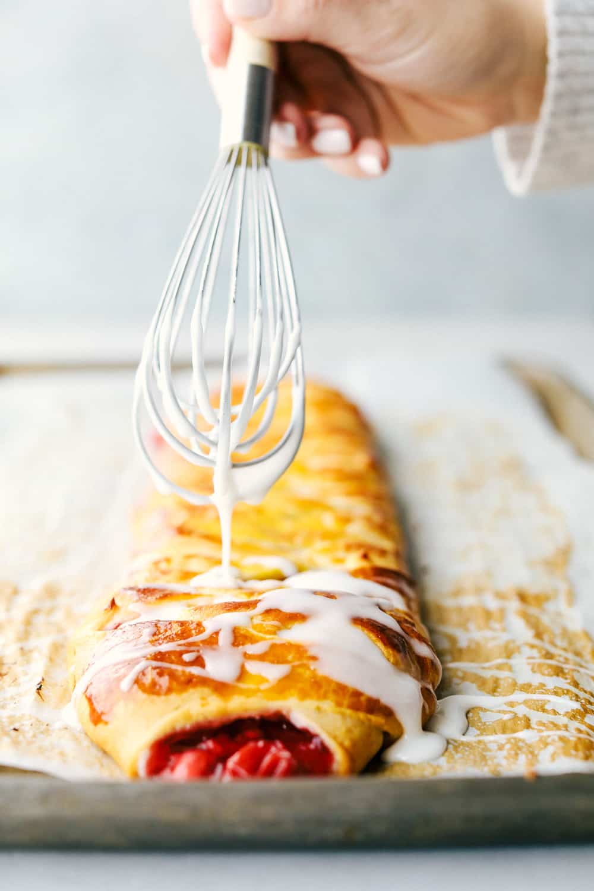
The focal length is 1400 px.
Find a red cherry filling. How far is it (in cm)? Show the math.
Pixel: (240, 752)
Opposite edges: (147, 757), (326, 748)
Span in pixels = √((326 − 147)² + (757 − 748)²) = 179 px
Real span ≈ 5.4 cm
Depth = focal length × real span ÷ span in pixels = 1400 × 5.4 ÷ 179 = 42.2 cm
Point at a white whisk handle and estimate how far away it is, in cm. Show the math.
Pixel: (247, 91)
Opposite edges: (243, 142), (251, 35)
Span in pixels = √((251 − 243)² + (142 − 35)²) = 107 px
Real span ≈ 3.8 cm
Depth = focal length × real span ÷ span in pixels = 1400 × 3.8 ÷ 107 = 49.7 cm
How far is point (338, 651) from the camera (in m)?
0.44
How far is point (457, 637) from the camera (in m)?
0.52
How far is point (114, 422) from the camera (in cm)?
73.7
